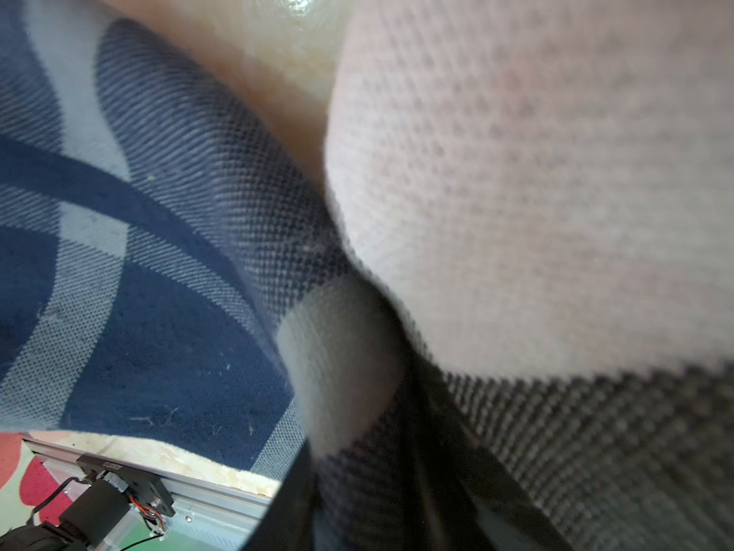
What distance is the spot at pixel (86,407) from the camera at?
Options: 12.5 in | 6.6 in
6.6 in
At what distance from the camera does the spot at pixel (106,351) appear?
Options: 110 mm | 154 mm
154 mm
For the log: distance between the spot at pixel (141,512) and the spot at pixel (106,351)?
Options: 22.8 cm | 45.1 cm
45.1 cm
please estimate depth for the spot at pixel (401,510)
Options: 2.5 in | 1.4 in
2.5 in
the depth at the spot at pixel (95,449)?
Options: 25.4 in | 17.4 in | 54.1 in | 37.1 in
17.4 in
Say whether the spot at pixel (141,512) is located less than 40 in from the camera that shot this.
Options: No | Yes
Yes
